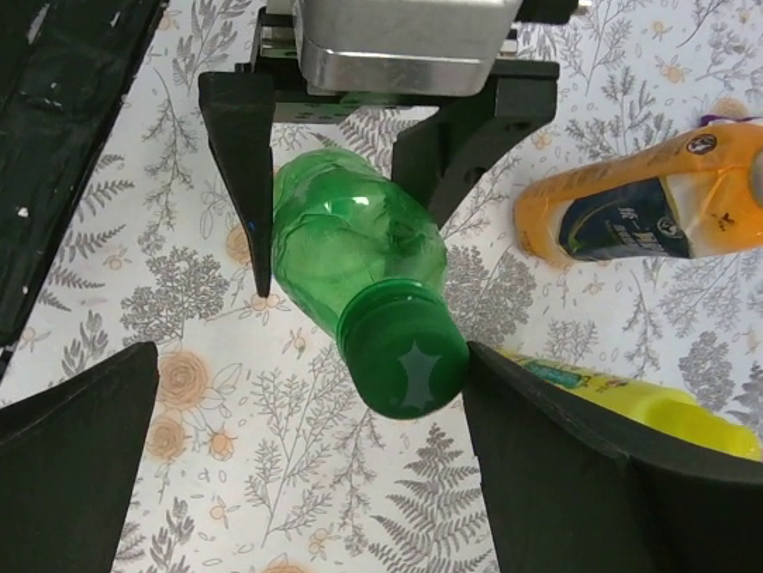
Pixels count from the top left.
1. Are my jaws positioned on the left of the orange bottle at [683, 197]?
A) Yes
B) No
A
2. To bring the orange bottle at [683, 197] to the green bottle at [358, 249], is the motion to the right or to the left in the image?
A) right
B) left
B
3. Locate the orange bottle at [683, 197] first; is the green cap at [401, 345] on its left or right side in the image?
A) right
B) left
B
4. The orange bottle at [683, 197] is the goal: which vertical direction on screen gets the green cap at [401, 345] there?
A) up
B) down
A
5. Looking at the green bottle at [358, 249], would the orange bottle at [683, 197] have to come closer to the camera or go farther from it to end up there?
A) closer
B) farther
A
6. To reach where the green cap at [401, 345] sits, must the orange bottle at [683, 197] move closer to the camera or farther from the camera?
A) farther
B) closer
B
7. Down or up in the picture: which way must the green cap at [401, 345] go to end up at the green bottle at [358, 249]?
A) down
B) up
B
